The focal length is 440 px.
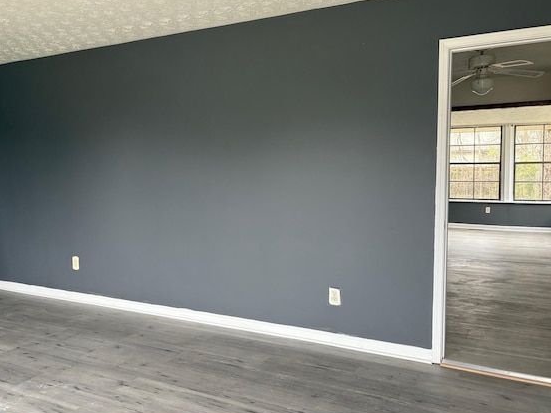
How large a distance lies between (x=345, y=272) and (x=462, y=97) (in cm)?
660

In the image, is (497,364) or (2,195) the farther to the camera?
(2,195)

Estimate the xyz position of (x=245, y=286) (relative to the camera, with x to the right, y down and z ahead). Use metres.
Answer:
(-0.24, 0.65, 3.56)

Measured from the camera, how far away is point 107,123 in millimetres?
4118

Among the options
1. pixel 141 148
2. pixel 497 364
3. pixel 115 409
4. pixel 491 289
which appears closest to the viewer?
pixel 115 409

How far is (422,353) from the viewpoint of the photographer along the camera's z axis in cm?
297

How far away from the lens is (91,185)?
427 centimetres

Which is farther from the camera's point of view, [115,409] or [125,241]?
[125,241]

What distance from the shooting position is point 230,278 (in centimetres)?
362

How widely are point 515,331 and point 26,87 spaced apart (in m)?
5.14

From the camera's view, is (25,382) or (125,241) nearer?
(25,382)

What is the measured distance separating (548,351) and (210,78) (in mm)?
3228

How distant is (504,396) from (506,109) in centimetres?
701

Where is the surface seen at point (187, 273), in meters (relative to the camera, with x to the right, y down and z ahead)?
(-0.76, 0.58, 3.81)

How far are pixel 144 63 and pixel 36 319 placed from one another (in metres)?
2.47

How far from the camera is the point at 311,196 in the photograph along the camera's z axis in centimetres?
325

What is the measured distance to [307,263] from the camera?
330 centimetres

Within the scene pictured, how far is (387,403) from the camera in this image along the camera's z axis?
96.2 inches

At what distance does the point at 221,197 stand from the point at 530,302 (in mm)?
3092

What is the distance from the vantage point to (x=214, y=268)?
3.68 m

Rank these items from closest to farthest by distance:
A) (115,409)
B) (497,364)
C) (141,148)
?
(115,409)
(497,364)
(141,148)

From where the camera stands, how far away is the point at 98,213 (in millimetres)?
4249

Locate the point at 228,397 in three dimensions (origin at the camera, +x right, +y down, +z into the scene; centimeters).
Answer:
(-27, 109, 252)
